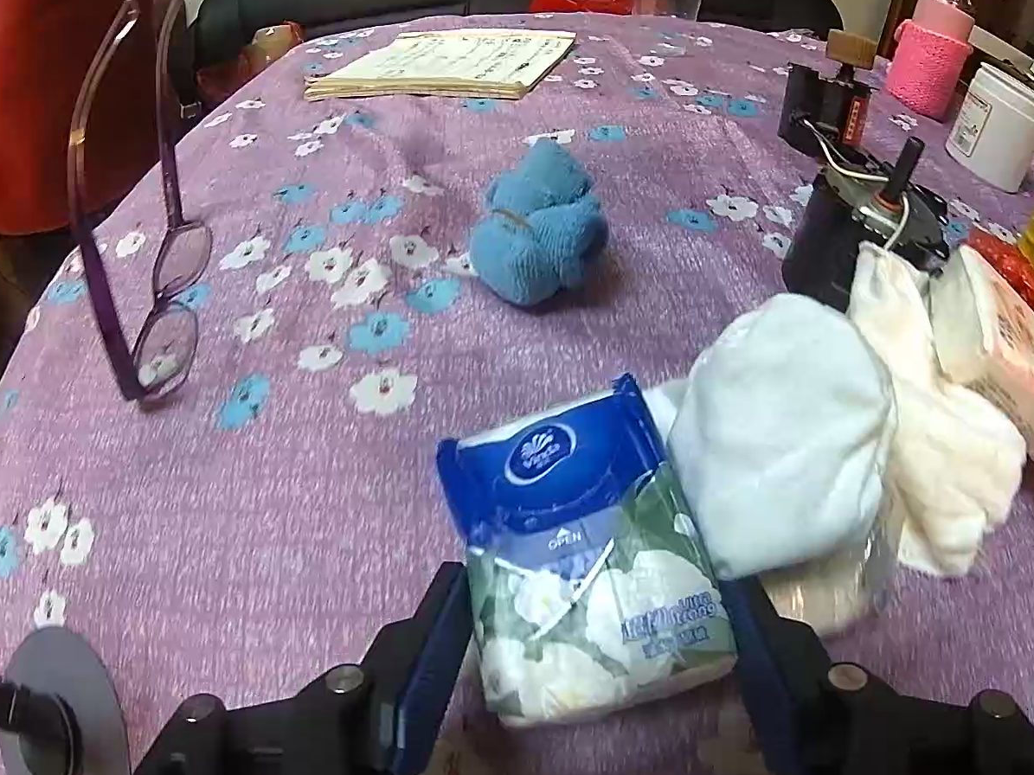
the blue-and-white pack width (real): 0.049 metres
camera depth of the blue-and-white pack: 0.102 metres
